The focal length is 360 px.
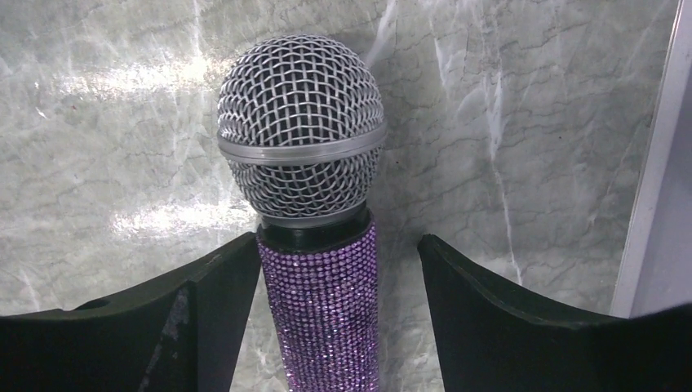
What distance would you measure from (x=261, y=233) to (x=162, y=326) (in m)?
0.052

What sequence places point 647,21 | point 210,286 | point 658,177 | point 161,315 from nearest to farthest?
1. point 161,315
2. point 210,286
3. point 647,21
4. point 658,177

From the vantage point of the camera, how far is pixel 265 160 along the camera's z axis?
100 mm

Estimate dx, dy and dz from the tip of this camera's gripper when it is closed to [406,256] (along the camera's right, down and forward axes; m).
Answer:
(0.030, 0.009, 0.007)

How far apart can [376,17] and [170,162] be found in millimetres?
97

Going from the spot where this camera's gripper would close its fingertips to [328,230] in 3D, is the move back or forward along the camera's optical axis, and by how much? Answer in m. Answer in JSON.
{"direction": "back", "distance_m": 0.034}

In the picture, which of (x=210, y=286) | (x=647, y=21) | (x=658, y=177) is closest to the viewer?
(x=210, y=286)

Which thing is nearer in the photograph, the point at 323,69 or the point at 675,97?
the point at 323,69

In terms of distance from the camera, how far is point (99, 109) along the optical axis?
0.443 feet

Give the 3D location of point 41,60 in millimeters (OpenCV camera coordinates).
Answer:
(-114, -49, 129)

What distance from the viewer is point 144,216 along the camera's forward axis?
0.499 ft

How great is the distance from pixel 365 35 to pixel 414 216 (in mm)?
72

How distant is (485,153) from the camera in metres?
0.138

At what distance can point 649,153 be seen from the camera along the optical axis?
137mm

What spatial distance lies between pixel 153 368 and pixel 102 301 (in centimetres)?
1.9

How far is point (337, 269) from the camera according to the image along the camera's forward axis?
118mm

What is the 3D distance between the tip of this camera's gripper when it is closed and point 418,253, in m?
0.036

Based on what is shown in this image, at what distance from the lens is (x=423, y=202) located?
0.480ft

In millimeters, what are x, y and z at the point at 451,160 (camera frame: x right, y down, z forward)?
(39, -13, 139)

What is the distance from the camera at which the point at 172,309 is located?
7.8 cm

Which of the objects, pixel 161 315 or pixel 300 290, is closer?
pixel 161 315

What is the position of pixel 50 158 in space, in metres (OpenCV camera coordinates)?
(-0.123, -0.015, 0.143)

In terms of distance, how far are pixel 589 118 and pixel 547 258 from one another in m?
0.061

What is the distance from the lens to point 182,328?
0.083m

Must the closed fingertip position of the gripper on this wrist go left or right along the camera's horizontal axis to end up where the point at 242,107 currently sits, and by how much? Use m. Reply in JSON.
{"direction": "left", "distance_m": 0.025}

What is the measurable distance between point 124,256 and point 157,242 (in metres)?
0.019

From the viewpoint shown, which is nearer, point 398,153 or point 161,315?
point 161,315
